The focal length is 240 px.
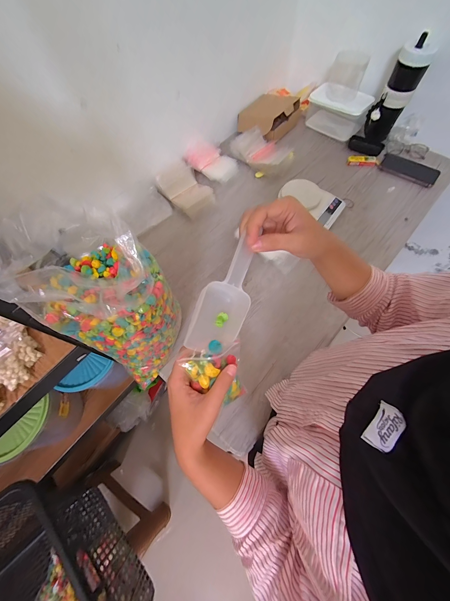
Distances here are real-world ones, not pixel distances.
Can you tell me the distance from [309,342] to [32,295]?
1.606ft

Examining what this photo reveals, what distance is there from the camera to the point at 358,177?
2.442 ft

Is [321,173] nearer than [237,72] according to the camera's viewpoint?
Yes

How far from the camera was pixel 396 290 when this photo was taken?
319 millimetres

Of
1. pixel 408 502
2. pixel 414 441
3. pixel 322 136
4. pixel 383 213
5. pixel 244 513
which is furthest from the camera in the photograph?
pixel 322 136

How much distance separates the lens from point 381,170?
753mm

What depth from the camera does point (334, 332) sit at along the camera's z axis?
54.0 cm

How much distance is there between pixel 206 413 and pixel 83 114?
2.243 feet

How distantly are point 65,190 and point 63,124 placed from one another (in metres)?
0.146

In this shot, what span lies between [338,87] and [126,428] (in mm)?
1476

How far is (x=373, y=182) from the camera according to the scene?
0.735 meters

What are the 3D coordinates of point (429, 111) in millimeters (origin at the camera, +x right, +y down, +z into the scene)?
(655, -602, 767)

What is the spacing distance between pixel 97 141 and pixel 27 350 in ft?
1.670

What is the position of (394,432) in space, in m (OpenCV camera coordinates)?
(0.122, 0.095, 0.173)

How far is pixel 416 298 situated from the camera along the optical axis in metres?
0.297

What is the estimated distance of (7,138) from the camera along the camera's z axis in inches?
20.20

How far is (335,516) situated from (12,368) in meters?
0.548

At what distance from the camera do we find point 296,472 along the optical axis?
241 millimetres

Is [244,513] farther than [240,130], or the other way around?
[240,130]

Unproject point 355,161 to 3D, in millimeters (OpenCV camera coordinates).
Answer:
(424, -449, 775)

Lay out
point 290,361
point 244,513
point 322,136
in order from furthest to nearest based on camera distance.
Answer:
1. point 322,136
2. point 290,361
3. point 244,513

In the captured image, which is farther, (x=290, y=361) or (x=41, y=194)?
(x=41, y=194)

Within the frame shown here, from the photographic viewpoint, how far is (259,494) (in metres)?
0.280
